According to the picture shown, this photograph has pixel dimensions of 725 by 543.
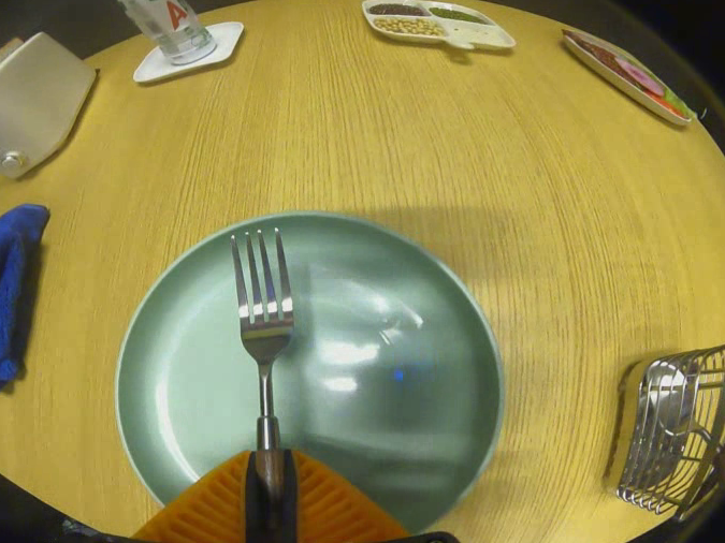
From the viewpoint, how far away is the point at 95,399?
0.559ft

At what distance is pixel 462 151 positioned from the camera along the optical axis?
231 millimetres

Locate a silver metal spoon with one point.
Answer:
[668, 396]

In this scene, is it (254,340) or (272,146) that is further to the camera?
(272,146)

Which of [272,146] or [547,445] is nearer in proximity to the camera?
[547,445]

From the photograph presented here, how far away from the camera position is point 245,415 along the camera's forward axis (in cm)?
16.6

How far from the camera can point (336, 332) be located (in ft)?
0.592

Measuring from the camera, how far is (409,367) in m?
0.172

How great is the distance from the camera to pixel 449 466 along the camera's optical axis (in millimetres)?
144

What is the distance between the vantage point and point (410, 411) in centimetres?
16.3

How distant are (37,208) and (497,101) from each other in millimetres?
439

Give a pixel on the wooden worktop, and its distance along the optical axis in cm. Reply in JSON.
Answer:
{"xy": [330, 134], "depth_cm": 24.3}

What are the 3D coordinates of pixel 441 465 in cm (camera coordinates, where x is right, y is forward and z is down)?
(4.7, 14.6, 10.8)

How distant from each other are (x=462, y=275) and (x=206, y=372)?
162mm

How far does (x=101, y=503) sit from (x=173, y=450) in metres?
0.107

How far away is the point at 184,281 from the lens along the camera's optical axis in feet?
0.586

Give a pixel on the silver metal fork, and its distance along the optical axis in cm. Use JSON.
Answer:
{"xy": [262, 316], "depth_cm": 15.0}

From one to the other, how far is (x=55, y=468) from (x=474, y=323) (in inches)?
12.88

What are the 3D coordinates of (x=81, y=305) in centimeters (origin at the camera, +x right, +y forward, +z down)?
(-21.1, 19.8, 2.4)

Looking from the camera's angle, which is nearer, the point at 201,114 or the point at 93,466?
the point at 93,466
